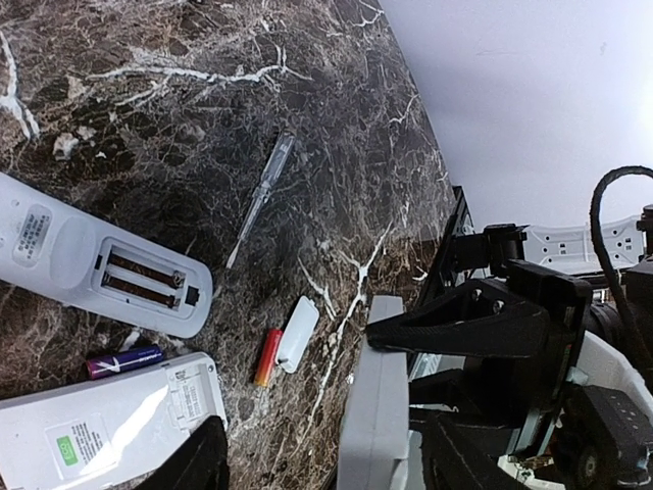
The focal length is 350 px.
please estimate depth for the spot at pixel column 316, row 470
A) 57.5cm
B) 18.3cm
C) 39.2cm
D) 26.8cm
D
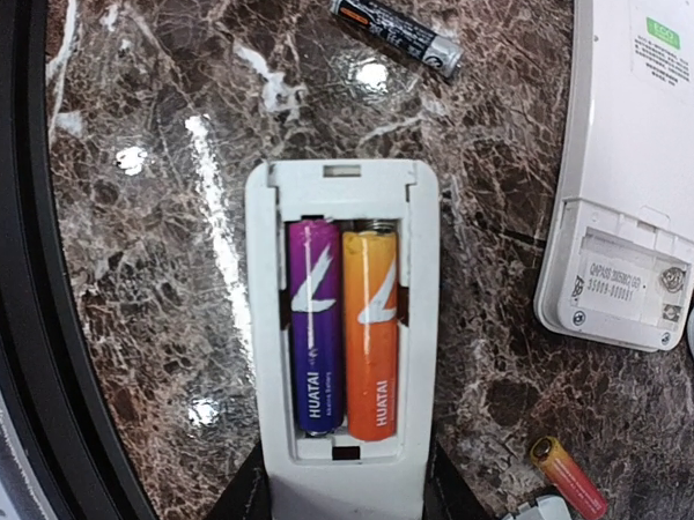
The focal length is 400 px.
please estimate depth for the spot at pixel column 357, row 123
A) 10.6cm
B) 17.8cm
A
